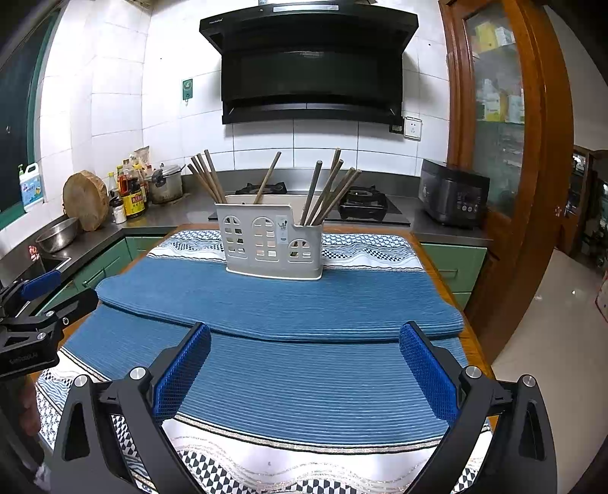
What distance is there between pixel [406, 201] and the blue striped cloth near [304, 372]?
Options: 340.6 centimetres | 187.4 centimetres | 103.1 centimetres
103.1 centimetres
Need the farther of pixel [123, 191] and the blue striped cloth near [304, 372] from the camera.
Options: pixel [123, 191] | the blue striped cloth near [304, 372]
pixel [123, 191]
How far is pixel [197, 233] from where the picture was taken?
Options: 275.5 centimetres | 574.7 centimetres | 63.3 centimetres | 132.0 centimetres
63.3 centimetres
Can you tell how far pixel [461, 240] is from the camera?
Options: 70.8 centimetres | 35.2 centimetres
70.8 centimetres
How far from the camera would you say the white plastic utensil holder near [272, 243] is?
Options: 182.4 centimetres | 40.2 centimetres | 110.2 centimetres | 66.6 centimetres
40.2 centimetres
Which is at less depth: pixel [355, 444] or pixel [406, 201]?
Options: pixel [355, 444] | pixel [406, 201]
pixel [355, 444]
Compute the depth of pixel [233, 297] in camera coordinates.
Options: 25.1 centimetres | 38.4 centimetres
38.4 centimetres
Tell me the distance between the camera and pixel [278, 251].
Options: 40.8 centimetres | 78.3 centimetres
40.8 centimetres
